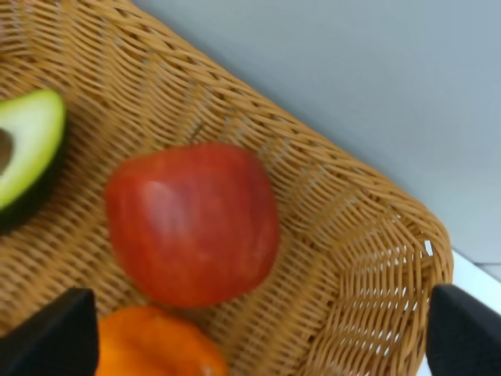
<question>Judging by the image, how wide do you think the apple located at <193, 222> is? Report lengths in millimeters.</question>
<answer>74</answer>
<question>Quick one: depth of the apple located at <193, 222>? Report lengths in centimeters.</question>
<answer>19</answer>
